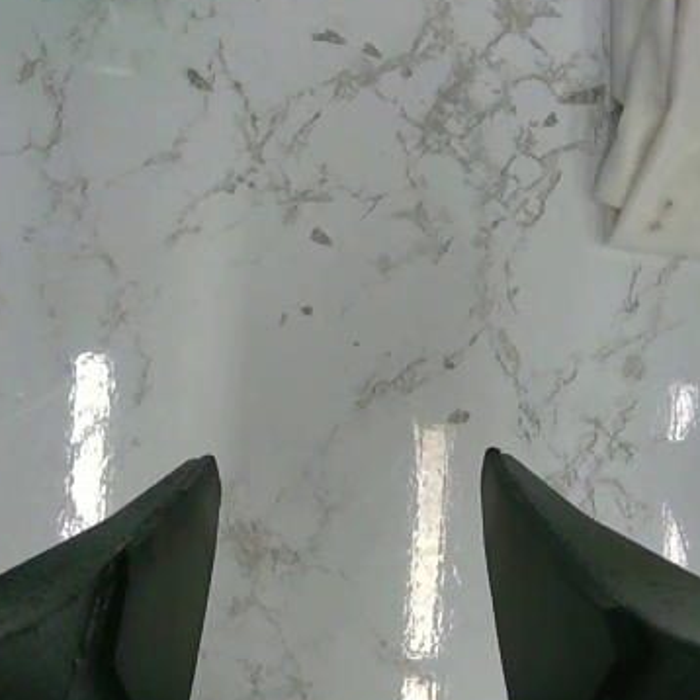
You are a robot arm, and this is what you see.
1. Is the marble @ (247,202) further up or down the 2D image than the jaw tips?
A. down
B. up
B.
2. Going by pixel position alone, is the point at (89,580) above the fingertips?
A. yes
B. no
B.
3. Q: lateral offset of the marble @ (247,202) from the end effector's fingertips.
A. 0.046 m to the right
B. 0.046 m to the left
B.
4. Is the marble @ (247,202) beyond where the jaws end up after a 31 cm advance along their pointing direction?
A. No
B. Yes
A.
